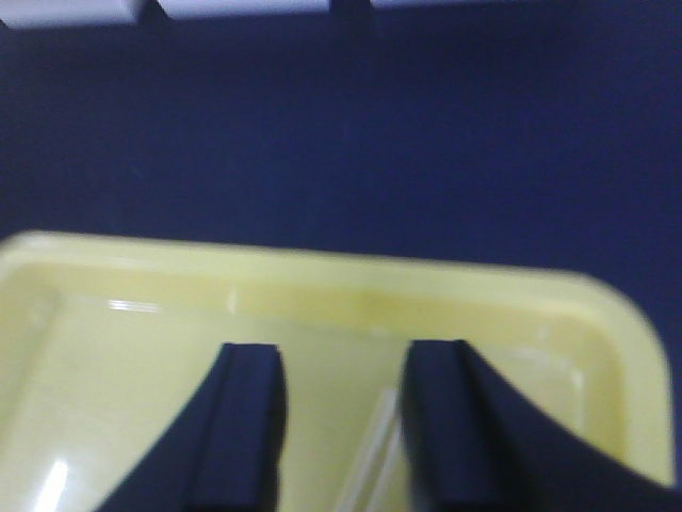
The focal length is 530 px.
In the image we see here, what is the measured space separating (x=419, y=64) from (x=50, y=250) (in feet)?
0.82

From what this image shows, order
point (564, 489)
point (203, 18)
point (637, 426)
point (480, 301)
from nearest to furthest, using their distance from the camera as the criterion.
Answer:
point (564, 489)
point (637, 426)
point (480, 301)
point (203, 18)

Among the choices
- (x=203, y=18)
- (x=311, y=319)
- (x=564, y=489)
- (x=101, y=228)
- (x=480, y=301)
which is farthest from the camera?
(x=203, y=18)

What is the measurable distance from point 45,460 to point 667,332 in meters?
0.31

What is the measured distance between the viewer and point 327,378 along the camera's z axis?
25.6 centimetres

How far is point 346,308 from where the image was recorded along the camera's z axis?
25.0cm

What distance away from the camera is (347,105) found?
342 millimetres

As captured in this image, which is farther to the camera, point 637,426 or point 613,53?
point 613,53

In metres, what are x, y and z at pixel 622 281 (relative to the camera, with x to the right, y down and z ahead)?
(0.130, 0.020, 0.244)

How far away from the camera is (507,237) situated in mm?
269

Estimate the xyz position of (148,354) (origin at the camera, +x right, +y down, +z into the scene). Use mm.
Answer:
(-104, 64, 287)

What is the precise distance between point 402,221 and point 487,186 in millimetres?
50

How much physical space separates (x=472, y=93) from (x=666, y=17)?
119 millimetres

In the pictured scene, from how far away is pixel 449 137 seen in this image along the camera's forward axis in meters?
0.31

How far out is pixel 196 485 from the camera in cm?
6.9

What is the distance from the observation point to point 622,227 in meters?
0.26

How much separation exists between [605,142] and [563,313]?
0.12 m

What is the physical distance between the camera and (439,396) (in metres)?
0.09

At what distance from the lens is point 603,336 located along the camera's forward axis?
0.21m

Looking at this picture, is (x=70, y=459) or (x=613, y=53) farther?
(x=613, y=53)

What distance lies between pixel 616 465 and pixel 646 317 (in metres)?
0.19

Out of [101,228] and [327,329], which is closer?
[327,329]

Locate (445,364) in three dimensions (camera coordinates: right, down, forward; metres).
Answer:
(0.019, 0.023, 0.094)
